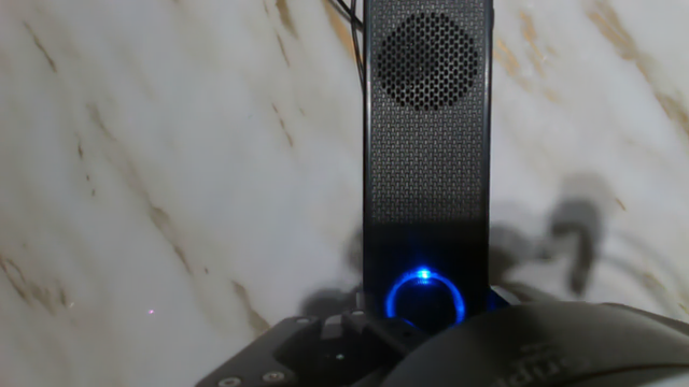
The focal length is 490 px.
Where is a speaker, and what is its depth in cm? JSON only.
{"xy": [426, 36], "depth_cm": 22.6}
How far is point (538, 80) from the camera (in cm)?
27.4
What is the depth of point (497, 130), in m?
0.28
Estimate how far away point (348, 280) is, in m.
0.29
